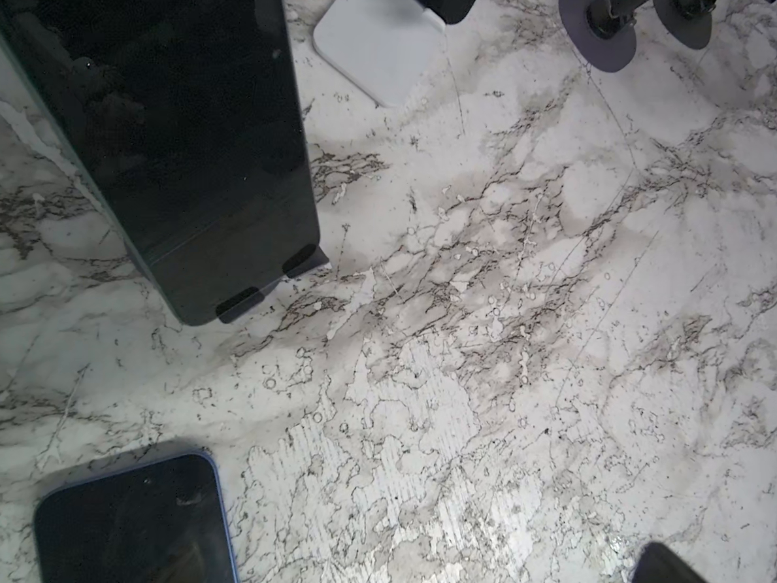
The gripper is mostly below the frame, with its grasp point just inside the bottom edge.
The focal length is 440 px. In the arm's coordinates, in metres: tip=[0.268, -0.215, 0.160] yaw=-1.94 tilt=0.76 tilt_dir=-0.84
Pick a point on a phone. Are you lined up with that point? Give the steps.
Phone: pixel (112, 523)
Where the gripper would land if lowered vertically: (298, 478)
Error right in the picture ≈ -0.080 m
Error up in the picture ≈ -0.012 m
Picture right, in the arm's axes = (cos(yaw), sin(yaw)) = (cos(-1.94), sin(-1.94)) = (-0.361, -0.933)
Picture up, in the arm's axes = (-sin(yaw), cos(yaw)) = (0.933, -0.361)
Move = error right × picture right + error up × picture up = -0.080 × (-0.361, -0.933) + (-0.012) × (0.933, -0.361) = (0.018, 0.079) m
Target = tip + move = (0.268, -0.215) + (0.018, 0.079) = (0.286, -0.136) m
Length of the move = √(0.018² + 0.079²) = 0.081 m
Lined up (within 0.02 m)? 0.081 ≥ 0.02, so no
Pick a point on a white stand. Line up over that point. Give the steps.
White stand: pixel (378, 33)
Where the gripper would land if lowered vertically: (298, 478)
Error right in the picture ≈ 0.038 m
Error up in the picture ≈ 0.259 m
Picture right, in the arm's axes = (cos(yaw), sin(yaw)) = (cos(-1.94), sin(-1.94)) = (-0.361, -0.933)
Picture up, in the arm's axes = (-sin(yaw), cos(yaw)) = (0.933, -0.361)
Move = error right × picture right + error up × picture up = 0.038 × (-0.361, -0.933) + 0.259 × (0.933, -0.361) = (0.228, -0.129) m
Target = tip + move = (0.268, -0.215) + (0.228, -0.129) = (0.496, -0.344) m
Length of the move = √(0.228² + (-0.129)²) = 0.262 m
Lined up before the move (within 0.02 m)? 0.262 ≥ 0.02, so no
